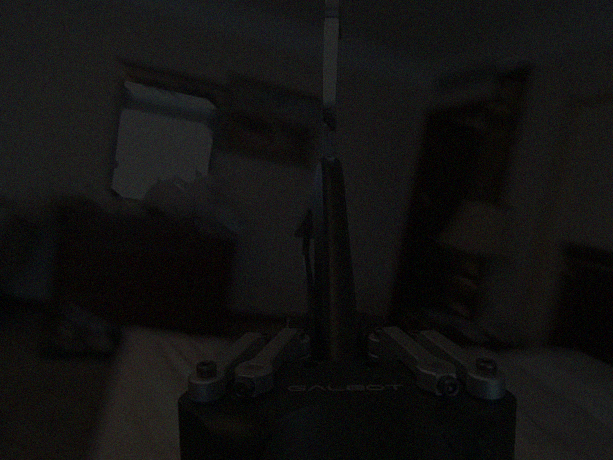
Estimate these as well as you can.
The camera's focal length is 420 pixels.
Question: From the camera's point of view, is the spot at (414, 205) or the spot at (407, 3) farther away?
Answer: the spot at (414, 205)

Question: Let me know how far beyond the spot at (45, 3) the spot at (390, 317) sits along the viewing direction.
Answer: 3.4ft

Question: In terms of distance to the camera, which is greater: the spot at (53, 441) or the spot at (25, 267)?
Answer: the spot at (25, 267)

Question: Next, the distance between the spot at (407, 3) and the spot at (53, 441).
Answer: 10.0ft

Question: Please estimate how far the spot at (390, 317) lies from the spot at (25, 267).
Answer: 9.6ft

